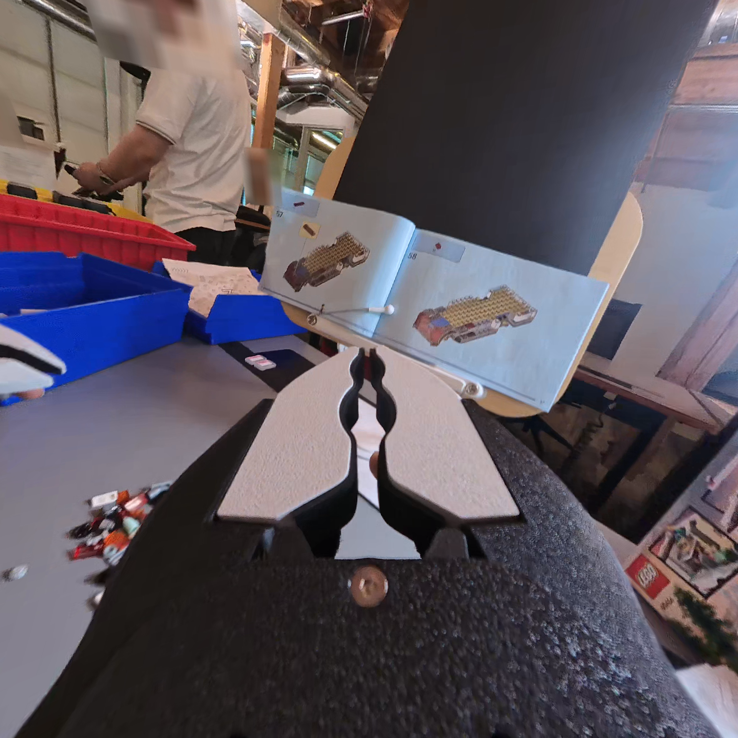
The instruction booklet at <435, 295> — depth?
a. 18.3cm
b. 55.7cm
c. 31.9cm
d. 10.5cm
c
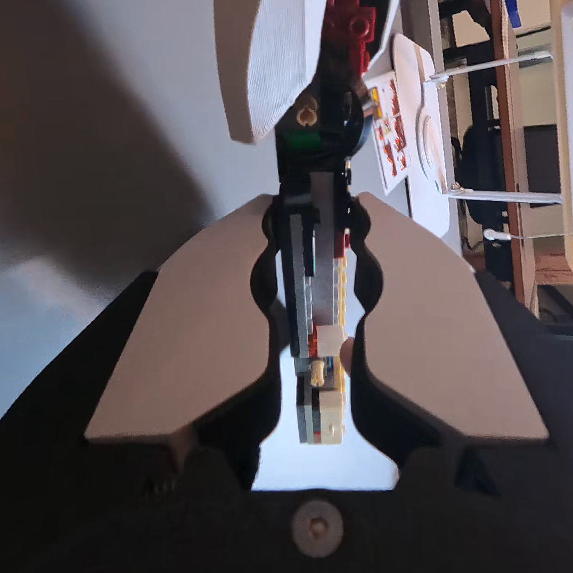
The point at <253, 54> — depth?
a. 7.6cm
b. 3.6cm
a
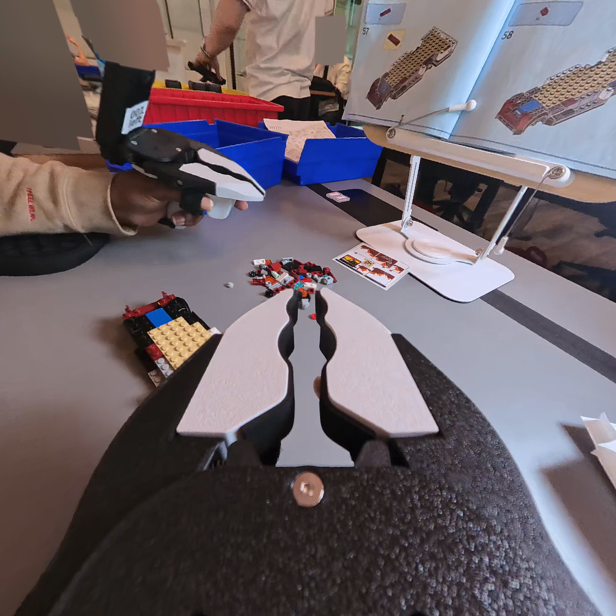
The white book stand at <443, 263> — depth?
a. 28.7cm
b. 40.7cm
b
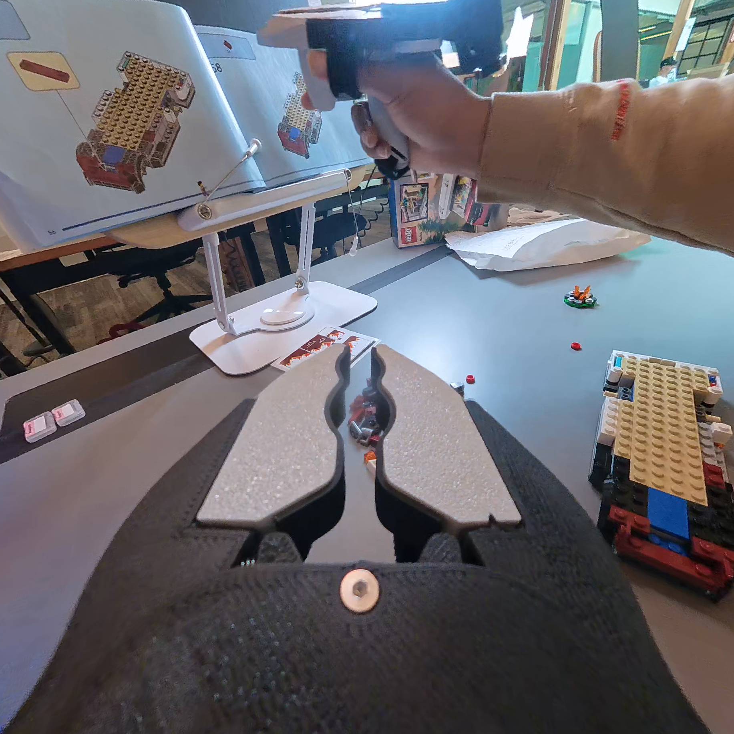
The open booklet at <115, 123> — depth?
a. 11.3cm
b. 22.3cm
b
